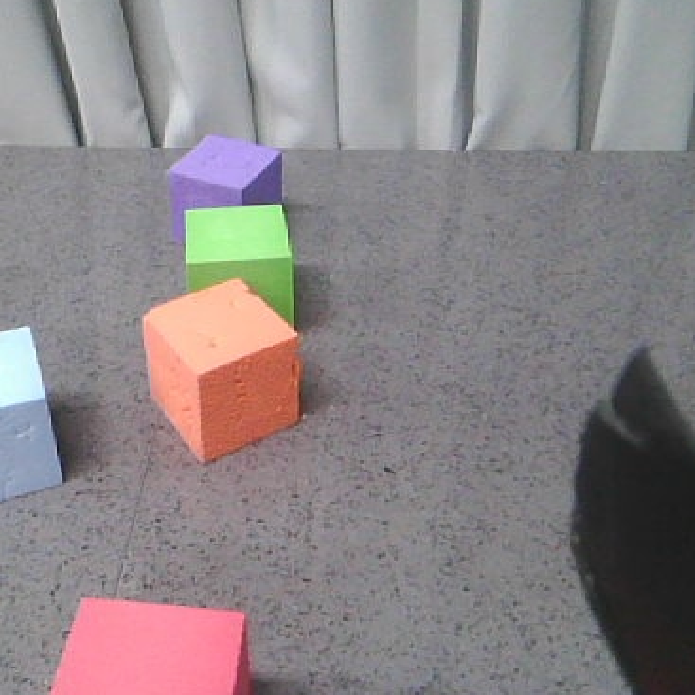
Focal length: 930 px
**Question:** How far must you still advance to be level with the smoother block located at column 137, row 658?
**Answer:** 0.155m

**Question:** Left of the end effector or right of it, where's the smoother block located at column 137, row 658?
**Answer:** Left

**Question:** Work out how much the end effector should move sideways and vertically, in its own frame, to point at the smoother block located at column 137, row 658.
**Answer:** Left 0.044m and down 0.179m

